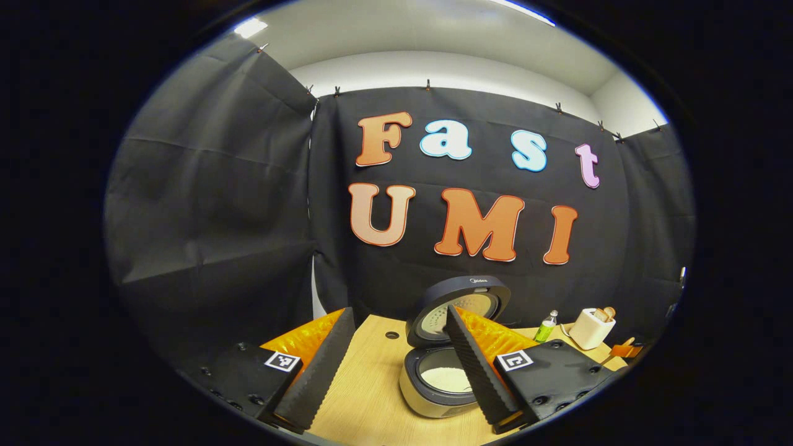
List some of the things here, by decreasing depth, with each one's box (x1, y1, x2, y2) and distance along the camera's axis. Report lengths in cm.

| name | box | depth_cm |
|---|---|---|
| black curtain | [309, 87, 629, 326] | 108.6 |
| brown letter | [348, 183, 415, 247] | 94.5 |
| brown letter | [356, 112, 412, 167] | 89.5 |
| blue letter | [419, 120, 472, 160] | 81.4 |
| brown letter | [434, 188, 525, 261] | 80.9 |
| blue letter | [510, 130, 546, 172] | 71.6 |
| brown letter | [543, 206, 578, 265] | 68.8 |
| green bottle | [534, 310, 558, 343] | 48.7 |

